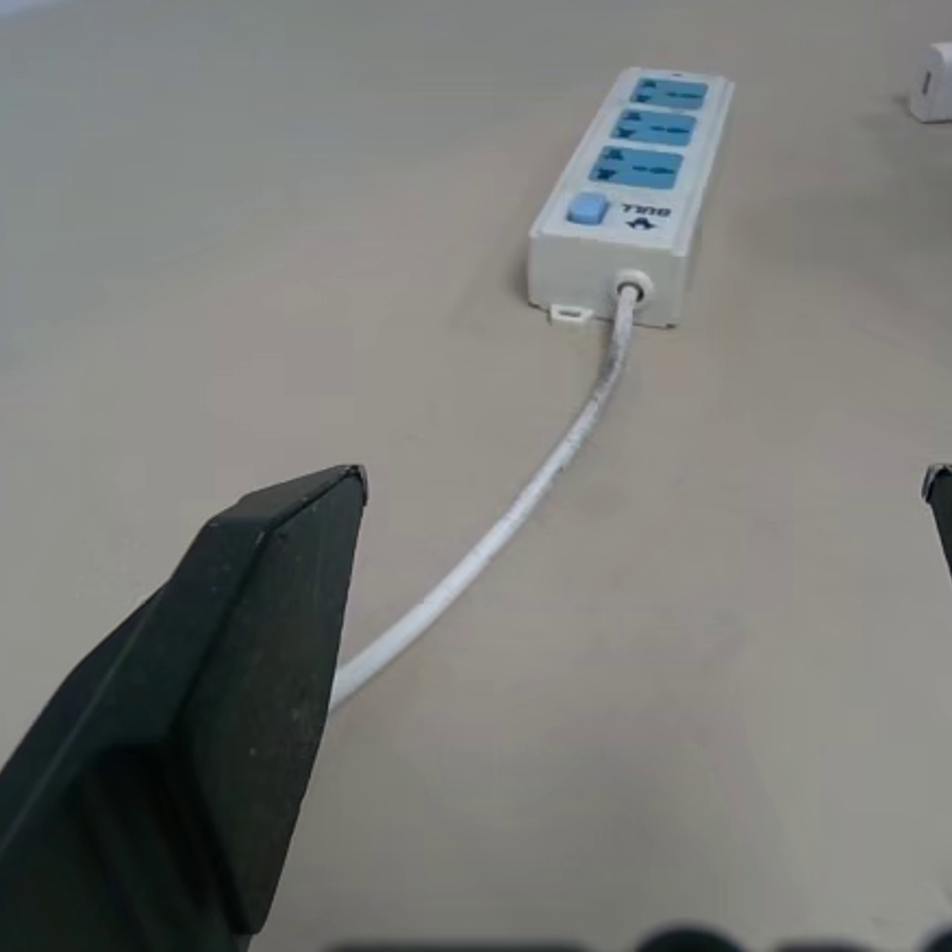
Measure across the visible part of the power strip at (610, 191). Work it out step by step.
Actual size: about 5.4 cm
Edge pixels: (560, 180), (698, 212)
Size in pixels = sqrt((698 - 560)^2 + (212 - 180)^2) = 142 px
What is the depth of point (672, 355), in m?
0.305
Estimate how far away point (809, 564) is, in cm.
23.4
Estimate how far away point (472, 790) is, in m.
0.183
